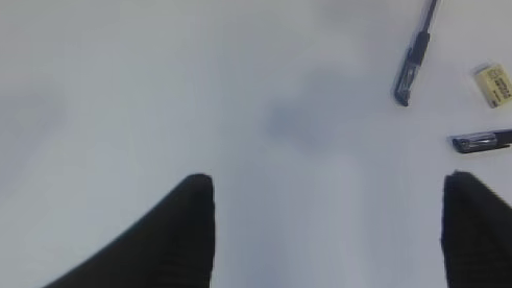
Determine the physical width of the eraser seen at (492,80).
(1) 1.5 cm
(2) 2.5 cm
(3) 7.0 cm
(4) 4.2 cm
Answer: (2) 2.5 cm
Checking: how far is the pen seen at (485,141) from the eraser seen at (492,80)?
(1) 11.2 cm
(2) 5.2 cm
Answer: (2) 5.2 cm
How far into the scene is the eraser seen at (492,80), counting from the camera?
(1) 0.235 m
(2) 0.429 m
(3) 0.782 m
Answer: (2) 0.429 m
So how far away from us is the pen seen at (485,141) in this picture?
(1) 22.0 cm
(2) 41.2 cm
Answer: (2) 41.2 cm
